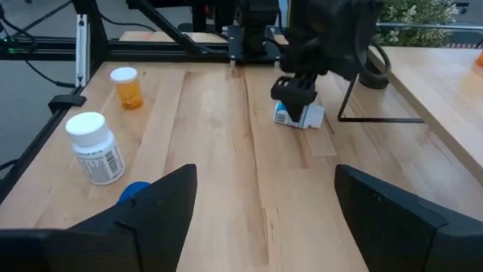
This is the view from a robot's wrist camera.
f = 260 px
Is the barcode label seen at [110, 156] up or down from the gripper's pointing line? For pointing at the barcode label seen at [110, 156], the required vertical shift in the end effector's frame is down.
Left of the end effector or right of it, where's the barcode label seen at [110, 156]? To bring the tool in line with the barcode label seen at [110, 156], nudge it left.
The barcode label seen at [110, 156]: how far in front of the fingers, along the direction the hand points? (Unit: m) The forward distance from the fingertips along the gripper's pointing direction to the barcode label seen at [110, 156] is 0.205 m.
